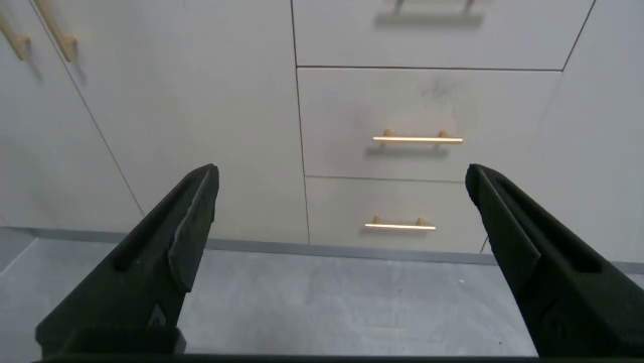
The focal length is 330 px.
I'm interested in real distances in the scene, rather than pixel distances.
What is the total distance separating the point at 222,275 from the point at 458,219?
22.64 inches

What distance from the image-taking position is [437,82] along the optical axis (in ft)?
1.733

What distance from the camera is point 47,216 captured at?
872 mm

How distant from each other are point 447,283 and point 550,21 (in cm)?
56.9

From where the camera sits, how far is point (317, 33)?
0.494 metres

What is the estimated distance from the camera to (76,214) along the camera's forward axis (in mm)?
853

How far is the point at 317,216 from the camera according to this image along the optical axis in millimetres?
769

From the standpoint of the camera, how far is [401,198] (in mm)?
703

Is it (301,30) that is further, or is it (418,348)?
(418,348)

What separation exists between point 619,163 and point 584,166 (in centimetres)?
6.0

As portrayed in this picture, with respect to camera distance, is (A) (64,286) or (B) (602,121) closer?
(B) (602,121)

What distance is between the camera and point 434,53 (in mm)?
499

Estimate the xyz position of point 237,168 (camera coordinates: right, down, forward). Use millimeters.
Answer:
(-174, -23, 693)

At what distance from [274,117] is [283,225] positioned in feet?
0.998

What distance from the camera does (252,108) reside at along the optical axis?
591 mm

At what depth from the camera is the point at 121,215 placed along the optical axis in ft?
2.757

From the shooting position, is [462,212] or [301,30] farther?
[462,212]

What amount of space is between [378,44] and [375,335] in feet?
1.880

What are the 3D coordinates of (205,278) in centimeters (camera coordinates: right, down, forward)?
(-28.6, 24.5, 81.7)

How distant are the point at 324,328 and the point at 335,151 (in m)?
0.380

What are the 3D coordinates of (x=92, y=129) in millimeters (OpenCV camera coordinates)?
(-458, -101, 657)
